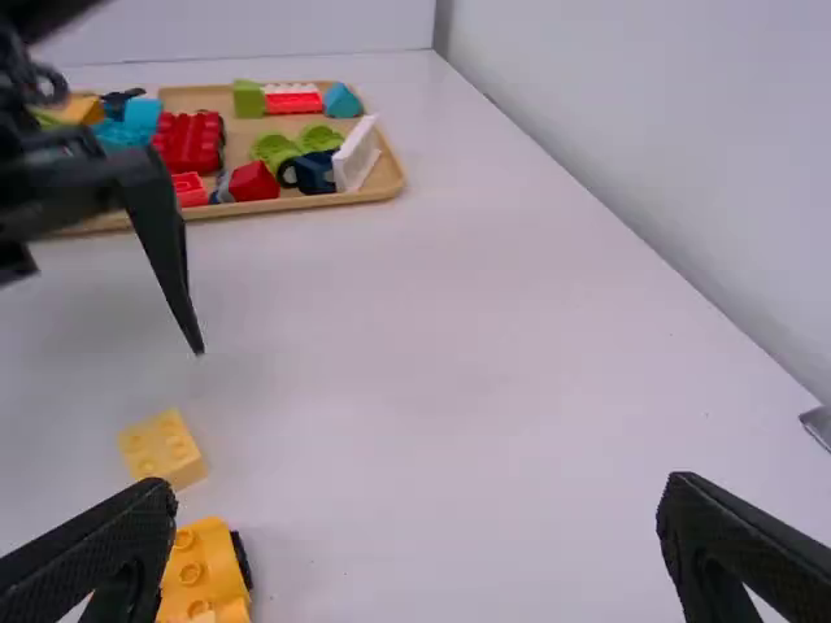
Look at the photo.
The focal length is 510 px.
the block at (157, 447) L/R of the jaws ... Left
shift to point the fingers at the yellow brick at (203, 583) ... 3.6 inches left and 4.7 inches down
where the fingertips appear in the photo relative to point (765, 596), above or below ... Above
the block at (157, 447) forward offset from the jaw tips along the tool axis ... 5.2 inches
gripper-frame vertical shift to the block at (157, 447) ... 3.9 inches down
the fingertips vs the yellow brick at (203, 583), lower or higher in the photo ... Higher
